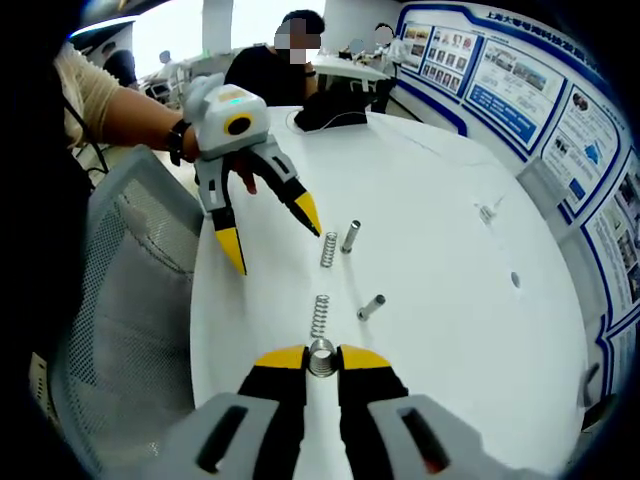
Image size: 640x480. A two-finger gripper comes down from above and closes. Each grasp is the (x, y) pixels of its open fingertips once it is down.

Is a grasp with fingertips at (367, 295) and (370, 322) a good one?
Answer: Yes

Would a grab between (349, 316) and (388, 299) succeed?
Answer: Yes

